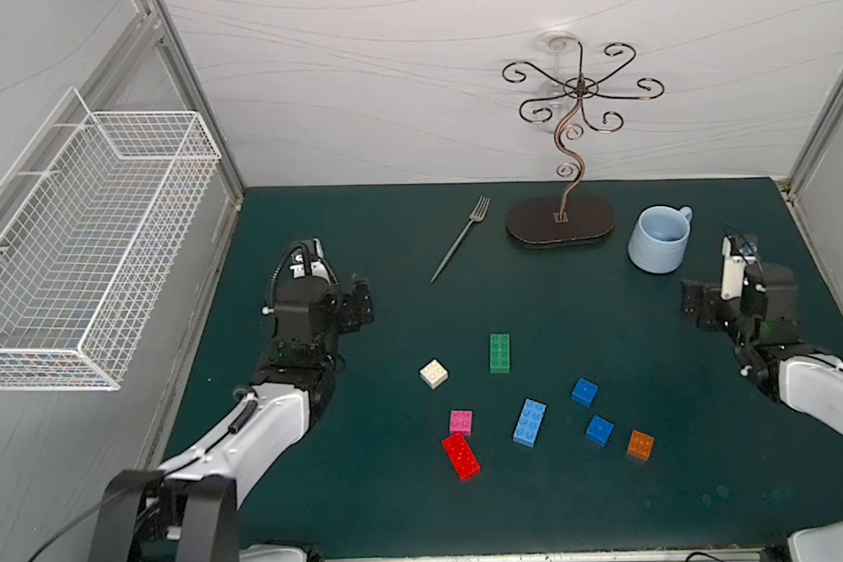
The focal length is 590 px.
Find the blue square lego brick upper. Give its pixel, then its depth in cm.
(585, 391), 92.7 cm
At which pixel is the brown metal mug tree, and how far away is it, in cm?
(548, 220), 116.8 cm
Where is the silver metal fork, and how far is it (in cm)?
(480, 209), 119.3 cm
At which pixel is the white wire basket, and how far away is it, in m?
(53, 285), 0.688 m
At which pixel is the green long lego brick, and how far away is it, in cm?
(499, 343), 99.2 cm
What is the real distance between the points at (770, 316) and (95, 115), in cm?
90.6
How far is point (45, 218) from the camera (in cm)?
69.5
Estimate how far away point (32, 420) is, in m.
0.710
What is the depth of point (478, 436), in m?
0.904
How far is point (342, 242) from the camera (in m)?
1.123
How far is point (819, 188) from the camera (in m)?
1.223
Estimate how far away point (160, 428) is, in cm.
95.1
